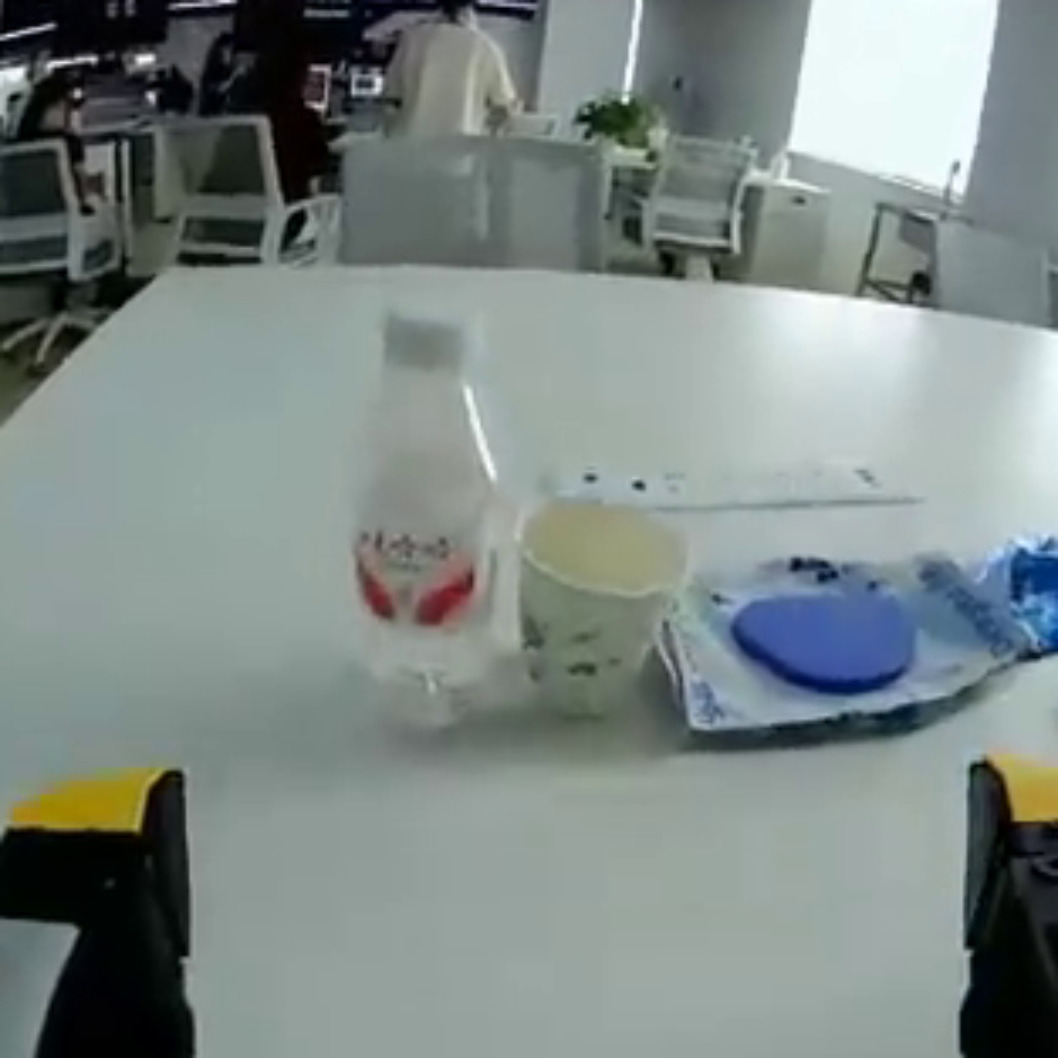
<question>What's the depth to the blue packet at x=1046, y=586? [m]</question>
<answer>Roughly 0.404 m.</answer>
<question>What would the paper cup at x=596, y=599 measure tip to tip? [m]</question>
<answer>Roughly 0.093 m.</answer>
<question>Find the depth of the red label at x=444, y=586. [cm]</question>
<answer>Roughly 25.6 cm.</answer>
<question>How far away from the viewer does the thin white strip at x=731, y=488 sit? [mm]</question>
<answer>Roughly 500 mm.</answer>
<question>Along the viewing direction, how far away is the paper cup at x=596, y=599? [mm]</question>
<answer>Roughly 266 mm.</answer>
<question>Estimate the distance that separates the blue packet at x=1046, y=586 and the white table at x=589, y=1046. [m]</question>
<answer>Roughly 0.403 m.</answer>
